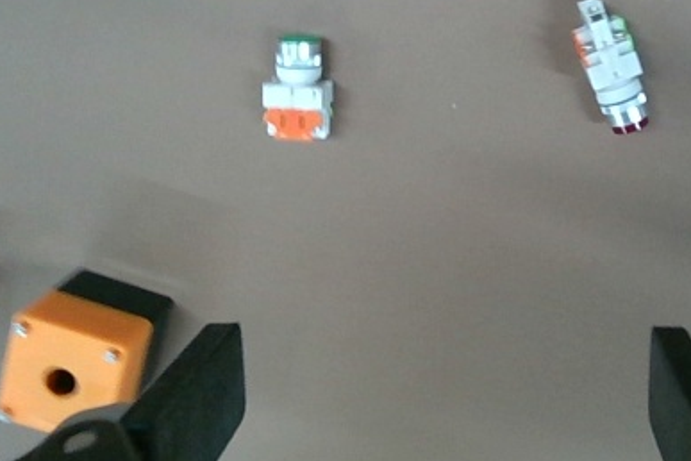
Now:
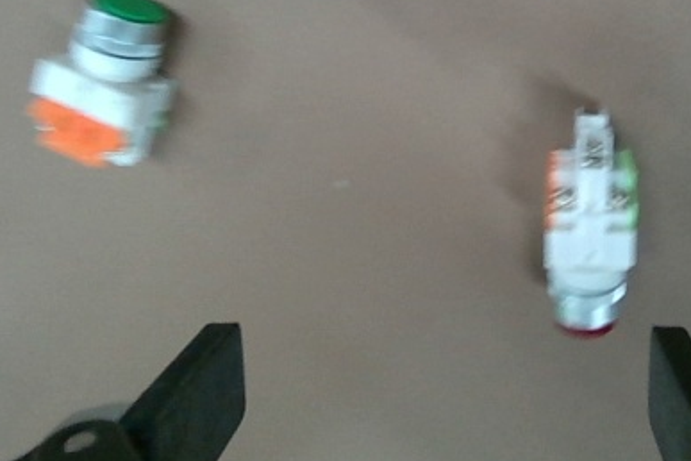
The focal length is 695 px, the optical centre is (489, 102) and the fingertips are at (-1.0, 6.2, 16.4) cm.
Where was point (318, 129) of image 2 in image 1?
[429, 77]
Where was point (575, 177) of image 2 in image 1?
[590, 34]
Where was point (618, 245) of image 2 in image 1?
[630, 61]
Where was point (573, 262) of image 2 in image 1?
[607, 83]
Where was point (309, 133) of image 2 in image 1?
[424, 82]
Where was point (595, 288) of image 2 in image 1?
[626, 96]
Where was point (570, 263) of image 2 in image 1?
[606, 84]
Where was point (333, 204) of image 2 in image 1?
[452, 121]
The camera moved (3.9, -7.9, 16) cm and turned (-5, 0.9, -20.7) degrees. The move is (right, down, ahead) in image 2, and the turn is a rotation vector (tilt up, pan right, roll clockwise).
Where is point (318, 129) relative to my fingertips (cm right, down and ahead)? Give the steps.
Same point in image 1: (429, 77)
Lens distortion: small
With the camera's turn undone = (429, 77) rotated by (5, -0.9, 20.7) degrees = (441, -5)
Parallax in y = -5 − 129 = -134 px
Pixels from centre = -5 − 102 = -107 px
Depth = (focal length × move down − pixels from centre × move ahead) / parallax = (695 × (-7.9) − (-107) × 16) / (-134) = (-5490.5 − (-1712)) / (-134) = -3778.5 / (-134) = 28.2 cm
Right of the camera = (x − centre x) × depth / focal length = (318 − 489) × 28.2 / 695 = -6.9 cm
Down from the camera = (y − centre y) × depth / focal length = (129 − 102) × 28.2 / 695 = 1.1 cm
From the fingertips = (right, down, depth) − fingertips = (-6.9, 1.1, 28.2) − (-1.0, 6.2, 16.4) = (-5.9, -5.1, 11.8) cm
Is that point where the fingertips would close? no
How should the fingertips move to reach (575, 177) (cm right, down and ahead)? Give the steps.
Same point in image 1: (590, 34)
Lens distortion: small
With the camera's turn undone = (590, 34) rotated by (5, -0.9, 20.7) degrees = (609, 12)
Parallax in y = 12 − 177 = -165 px
Pixels from centre = 12 − 102 = -90 px
Depth = (focal length × move down − pixels from centre × move ahead) / parallax = (695 × (-7.9) − (-90) × 16) / (-165) = (-5490.5 − (-1440)) / (-165) = -4050.5 / (-165) = 24.5 cm
Right of the camera = (x − centre x) × depth / focal length = (575 − 489) × 24.5 / 695 = 3.0 cm
Down from the camera = (y − centre y) × depth / focal length = (177 − 102) × 24.5 / 695 = 2.6 cm
From the fingertips = (right, down, depth) − fingertips = (3.0, 2.6, 24.5) − (-1.0, 6.2, 16.4) = (4.0, -3.6, 8.1) cm
Is that point where the fingertips would close? no
